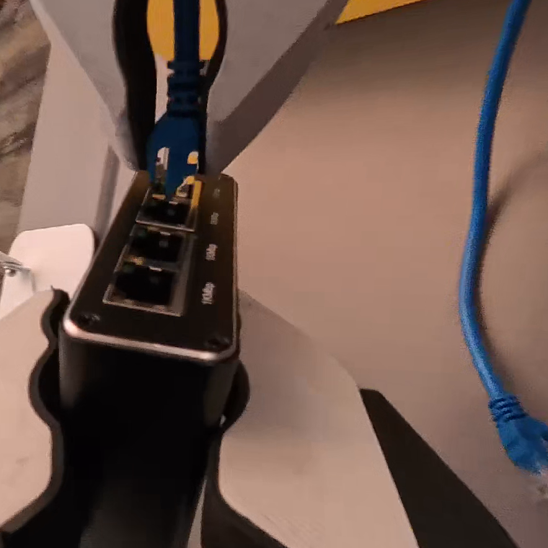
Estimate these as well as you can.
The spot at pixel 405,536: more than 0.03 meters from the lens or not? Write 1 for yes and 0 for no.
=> 1
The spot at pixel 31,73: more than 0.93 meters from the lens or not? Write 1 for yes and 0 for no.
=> 1
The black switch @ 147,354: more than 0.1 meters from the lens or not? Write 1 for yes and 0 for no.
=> 0
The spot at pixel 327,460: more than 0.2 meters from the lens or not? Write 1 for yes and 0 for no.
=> 0
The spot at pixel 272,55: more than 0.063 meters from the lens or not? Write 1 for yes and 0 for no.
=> 1
